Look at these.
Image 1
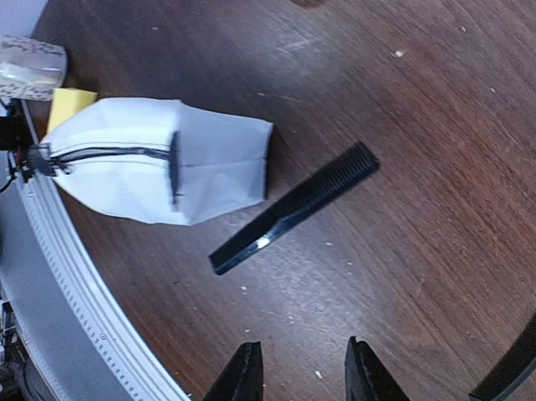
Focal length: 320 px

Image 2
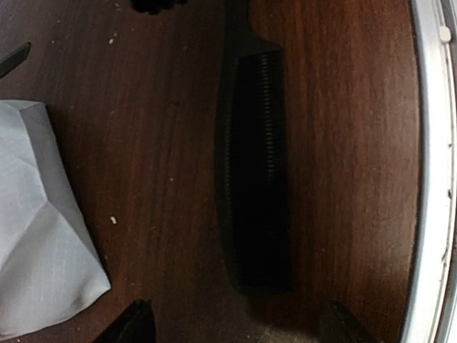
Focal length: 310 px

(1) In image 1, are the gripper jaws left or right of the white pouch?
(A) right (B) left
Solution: (A) right
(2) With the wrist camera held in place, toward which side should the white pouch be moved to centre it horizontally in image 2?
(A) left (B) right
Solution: (B) right
